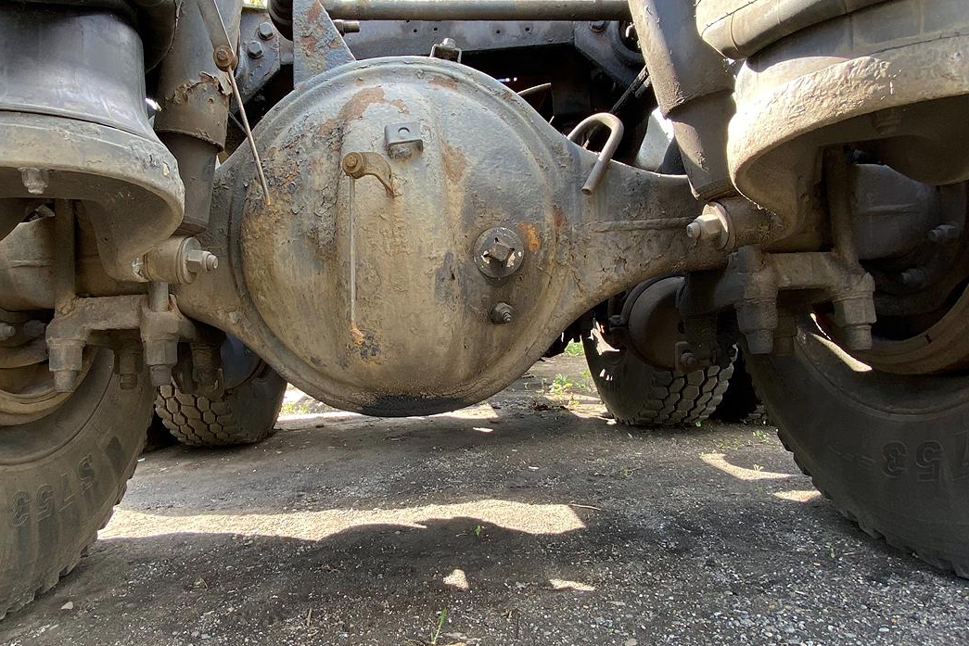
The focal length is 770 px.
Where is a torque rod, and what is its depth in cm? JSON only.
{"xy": [480, 9], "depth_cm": 139.3}
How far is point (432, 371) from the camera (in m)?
0.90
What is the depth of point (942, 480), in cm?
99.4
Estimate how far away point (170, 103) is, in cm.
85.1
